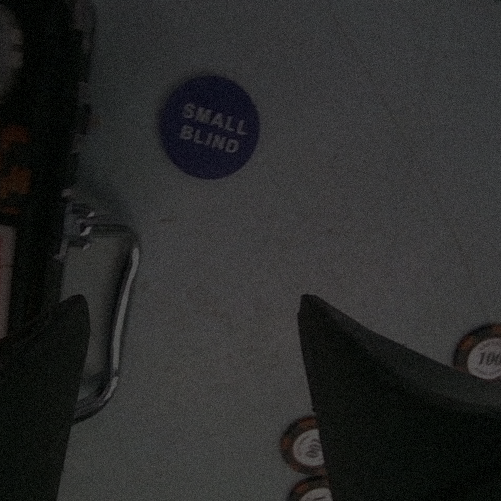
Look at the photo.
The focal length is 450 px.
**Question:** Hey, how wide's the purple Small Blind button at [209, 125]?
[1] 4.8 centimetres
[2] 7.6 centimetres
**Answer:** 1

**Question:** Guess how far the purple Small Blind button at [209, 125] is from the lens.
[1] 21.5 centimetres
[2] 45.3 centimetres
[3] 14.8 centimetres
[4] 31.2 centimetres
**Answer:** 1

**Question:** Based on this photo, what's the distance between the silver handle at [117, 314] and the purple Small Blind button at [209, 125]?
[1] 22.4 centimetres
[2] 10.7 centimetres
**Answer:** 2

